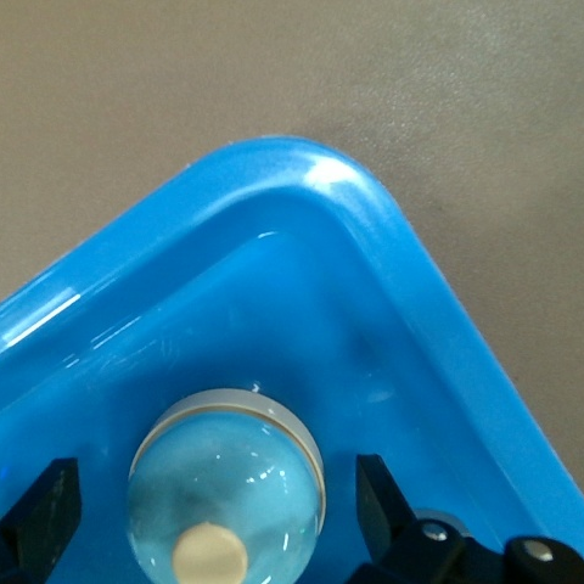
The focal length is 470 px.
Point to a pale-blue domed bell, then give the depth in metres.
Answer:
(235, 517), 0.12 m
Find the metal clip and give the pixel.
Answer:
Not visible
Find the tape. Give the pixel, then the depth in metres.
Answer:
Not in the image
